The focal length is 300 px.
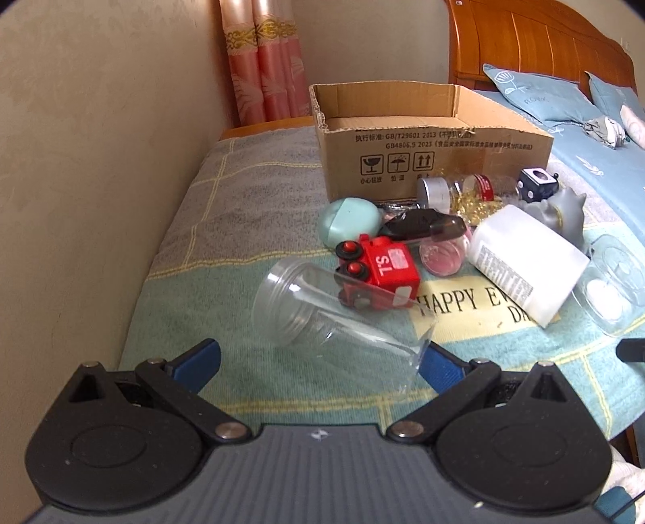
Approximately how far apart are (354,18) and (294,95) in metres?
0.700

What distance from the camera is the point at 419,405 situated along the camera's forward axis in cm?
14.9

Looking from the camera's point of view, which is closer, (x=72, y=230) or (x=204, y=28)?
(x=72, y=230)

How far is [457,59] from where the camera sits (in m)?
0.974

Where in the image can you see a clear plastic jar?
[339, 319]

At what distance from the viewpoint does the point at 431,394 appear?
0.152 m

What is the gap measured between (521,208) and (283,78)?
24.96 inches

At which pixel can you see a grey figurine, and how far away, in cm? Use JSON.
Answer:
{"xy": [564, 210], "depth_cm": 19.4}

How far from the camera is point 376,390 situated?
0.156 meters

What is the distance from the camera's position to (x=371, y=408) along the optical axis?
151 mm

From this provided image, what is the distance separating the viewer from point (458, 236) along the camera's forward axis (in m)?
0.171

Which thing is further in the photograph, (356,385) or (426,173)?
(426,173)

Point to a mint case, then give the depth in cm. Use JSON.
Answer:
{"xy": [349, 220], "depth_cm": 23.3}

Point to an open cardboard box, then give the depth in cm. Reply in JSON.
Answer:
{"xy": [423, 133], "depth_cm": 22.5}

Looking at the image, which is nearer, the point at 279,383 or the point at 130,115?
the point at 279,383

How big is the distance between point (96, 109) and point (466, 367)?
0.985 feet

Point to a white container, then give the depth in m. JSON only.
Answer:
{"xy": [528, 262], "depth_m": 0.162}

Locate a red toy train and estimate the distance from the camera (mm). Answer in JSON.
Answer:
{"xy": [379, 274], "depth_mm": 183}

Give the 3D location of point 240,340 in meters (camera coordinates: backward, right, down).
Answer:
(-0.190, -0.053, 0.046)

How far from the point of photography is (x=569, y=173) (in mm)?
316

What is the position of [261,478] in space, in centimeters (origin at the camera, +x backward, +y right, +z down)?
(-4.6, -1.1, 3.9)

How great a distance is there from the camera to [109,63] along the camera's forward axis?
17.5cm

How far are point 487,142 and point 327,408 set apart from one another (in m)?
0.260
